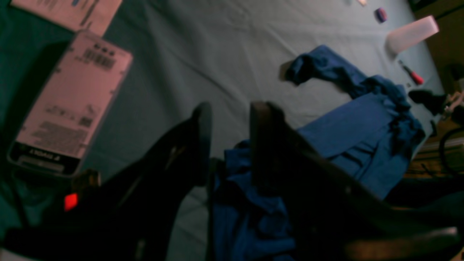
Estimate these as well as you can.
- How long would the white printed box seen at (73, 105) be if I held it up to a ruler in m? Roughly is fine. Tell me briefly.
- I'd say 0.13 metres.
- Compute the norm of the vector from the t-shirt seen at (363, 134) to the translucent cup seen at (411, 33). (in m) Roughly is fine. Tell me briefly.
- I'd say 0.47 metres.
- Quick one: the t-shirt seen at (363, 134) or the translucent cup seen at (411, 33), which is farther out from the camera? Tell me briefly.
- The more distant is the translucent cup.
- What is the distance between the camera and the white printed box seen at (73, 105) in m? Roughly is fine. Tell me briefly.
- 0.16 metres, roughly.
